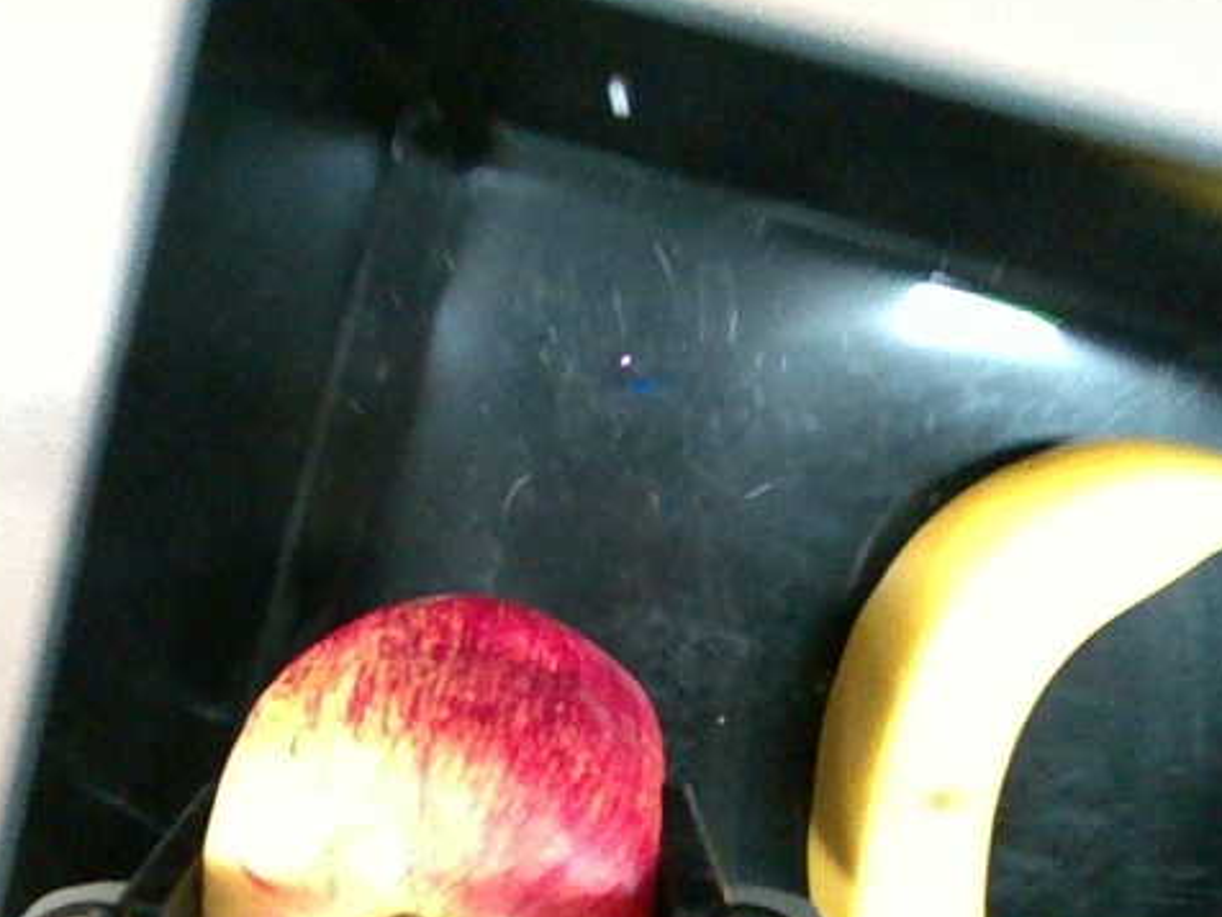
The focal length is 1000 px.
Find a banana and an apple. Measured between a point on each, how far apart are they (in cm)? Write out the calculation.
Banana: pixel (958, 679), depth: about 21.0 cm
Apple: pixel (435, 846), depth: about 11.5 cm
Difference in the image plane: about 10.4 cm
Depth difference = 21.0 - 11.5 = 9.5 cm
Distance = sqrt(difference in the image plane^2 + depth difference^2) = sqrt(10.4^2 + 9.5^2) = 14.1 cm
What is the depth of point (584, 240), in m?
0.25
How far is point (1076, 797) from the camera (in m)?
0.25
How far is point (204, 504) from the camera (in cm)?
22.1
